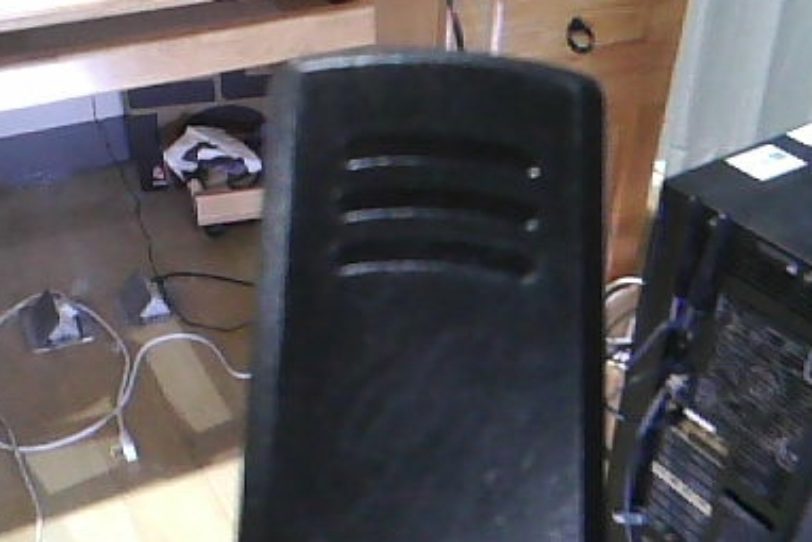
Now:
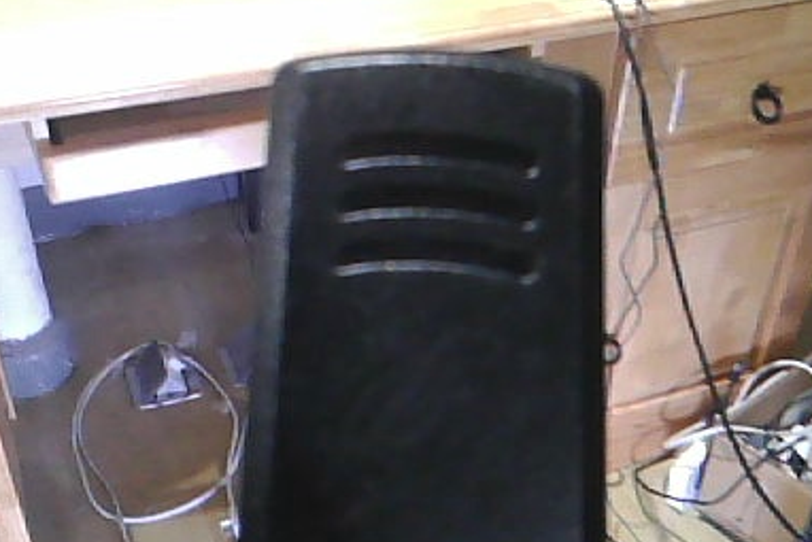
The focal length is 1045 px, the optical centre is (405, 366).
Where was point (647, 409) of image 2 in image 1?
hidden
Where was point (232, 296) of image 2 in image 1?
[124, 249]
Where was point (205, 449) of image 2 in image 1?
[97, 385]
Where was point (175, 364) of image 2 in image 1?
[68, 311]
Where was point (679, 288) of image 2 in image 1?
hidden
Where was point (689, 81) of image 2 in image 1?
[508, 15]
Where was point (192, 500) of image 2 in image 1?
[84, 429]
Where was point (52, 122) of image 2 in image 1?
out of view
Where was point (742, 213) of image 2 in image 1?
hidden
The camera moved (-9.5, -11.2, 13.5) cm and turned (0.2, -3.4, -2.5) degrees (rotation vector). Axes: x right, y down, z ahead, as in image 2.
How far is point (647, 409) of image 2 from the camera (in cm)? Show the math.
In image 1: hidden, so can't triangulate
Depth by eye ≈ 153.8 cm
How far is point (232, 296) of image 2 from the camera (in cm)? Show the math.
In image 1: (124, 249)
Lens distortion: small
With the camera's turn undone = (124, 249) rotated by (-0.2, 3.4, 2.5) degrees = (195, 244)
Disparity in y = 244 - 296 = -52 px
Pixels from centre = 244 - 366 = -122 px
Depth = (focal length * move down - pixels from centre * move ahead) / disparity = (1045 * (-11.2) - (-122) * 13.5) / (-52) = (-11704 - (-1647)) / (-52) = -10057 / (-52) = 193.4 cm
